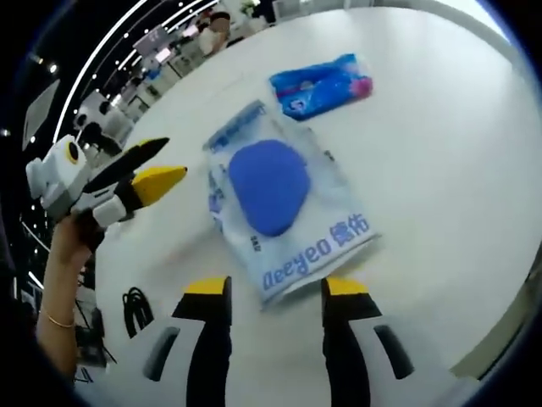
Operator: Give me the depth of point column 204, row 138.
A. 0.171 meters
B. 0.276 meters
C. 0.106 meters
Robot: B
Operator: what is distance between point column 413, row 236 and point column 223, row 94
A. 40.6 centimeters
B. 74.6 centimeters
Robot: A
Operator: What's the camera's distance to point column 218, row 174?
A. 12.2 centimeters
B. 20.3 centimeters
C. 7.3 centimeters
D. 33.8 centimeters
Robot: B
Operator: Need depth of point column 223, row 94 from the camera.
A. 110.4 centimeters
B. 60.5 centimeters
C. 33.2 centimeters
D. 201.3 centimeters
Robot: C
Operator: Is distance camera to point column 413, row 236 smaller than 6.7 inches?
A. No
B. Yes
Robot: B
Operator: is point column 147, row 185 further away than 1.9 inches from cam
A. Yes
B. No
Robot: A
